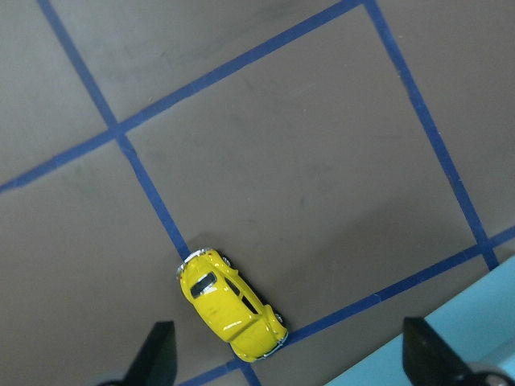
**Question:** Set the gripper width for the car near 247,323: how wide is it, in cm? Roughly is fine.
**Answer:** 5 cm

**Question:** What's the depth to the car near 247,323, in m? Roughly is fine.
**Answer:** 0.31 m

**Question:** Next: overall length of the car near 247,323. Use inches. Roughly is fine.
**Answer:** 4 in

